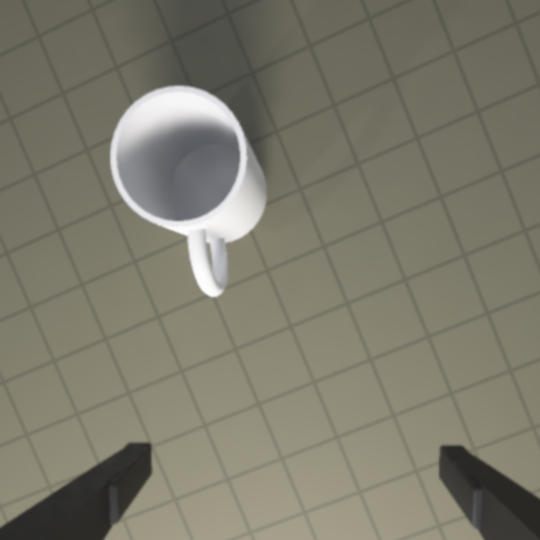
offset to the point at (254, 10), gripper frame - left: 2.8 centimetres, up: 23.6 centimetres and forward: 18.8 centimetres
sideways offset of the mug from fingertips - left: 7.3 centimetres
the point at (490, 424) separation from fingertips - 22.4 centimetres
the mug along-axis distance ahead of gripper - 18.3 centimetres
